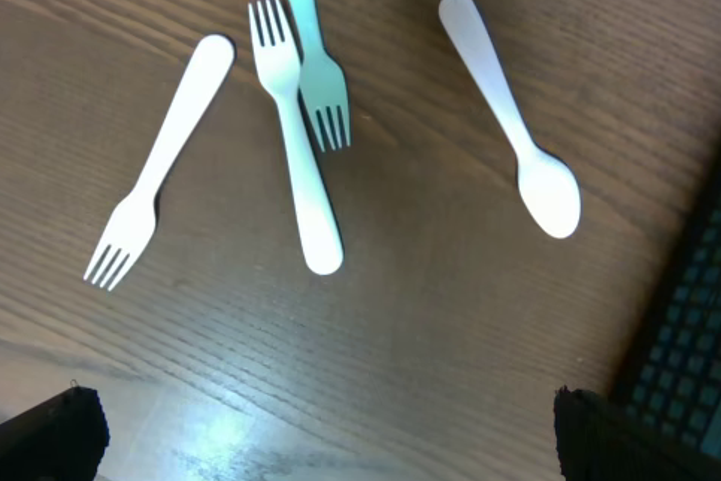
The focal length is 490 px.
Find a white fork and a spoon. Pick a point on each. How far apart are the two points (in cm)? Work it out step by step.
White fork: at (127, 235), depth ≈ 28.4 cm
Spoon: at (548, 185), depth ≈ 28.6 cm
Gap in the image plane ≈ 25.0 cm
Depth gap = 28.6 − 28.4 = 0.2 cm
Distance = √(gap in the image plane² + depth gap²) = √(25.0² + 0.2²) = 25.0 cm
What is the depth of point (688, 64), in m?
0.293
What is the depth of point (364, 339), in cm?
28.8
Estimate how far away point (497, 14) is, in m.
0.291
